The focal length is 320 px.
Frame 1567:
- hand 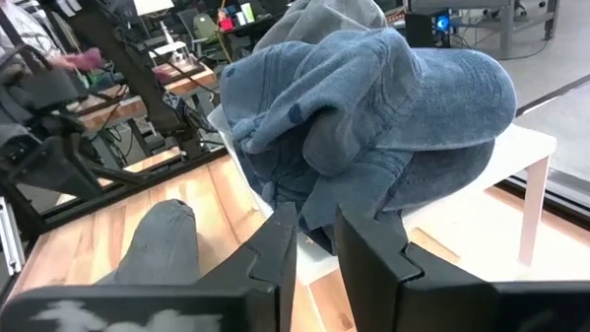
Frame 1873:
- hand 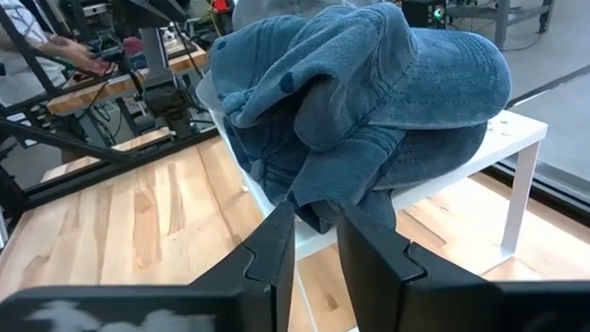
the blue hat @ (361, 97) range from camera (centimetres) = 16.3
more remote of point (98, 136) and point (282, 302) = point (98, 136)
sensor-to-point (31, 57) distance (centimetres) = 155.5
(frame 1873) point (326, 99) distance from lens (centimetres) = 13.1
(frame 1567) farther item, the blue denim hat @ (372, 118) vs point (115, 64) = point (115, 64)
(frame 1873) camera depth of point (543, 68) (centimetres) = 251.4
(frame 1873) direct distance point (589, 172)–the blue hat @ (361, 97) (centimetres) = 195.4
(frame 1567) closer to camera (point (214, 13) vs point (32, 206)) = point (32, 206)
